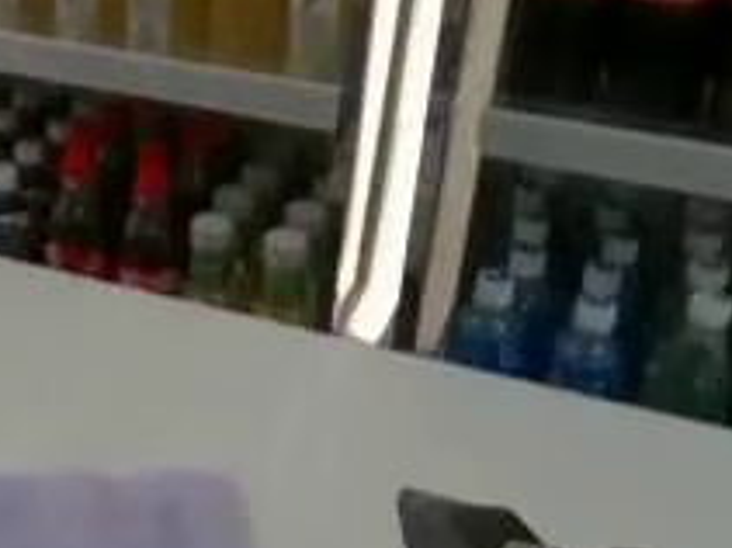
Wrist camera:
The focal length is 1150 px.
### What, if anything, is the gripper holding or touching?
Nothing that can be seen.

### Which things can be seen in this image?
Visible are rows of bottles, shelves, bright upright strips, a pale surface, a soft-looking purple item and a dark object at the bottom edge.

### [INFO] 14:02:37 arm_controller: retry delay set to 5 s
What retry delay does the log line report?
The log line reports a retry delay of 5 s.

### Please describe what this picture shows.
The picture is a blurry, tilted view of bottled drinks on shelves behind a pale surface, with bright, light-coloured strips running between two sections of the shelving.

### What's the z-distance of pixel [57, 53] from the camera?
I'd say 97.6 centimeters.

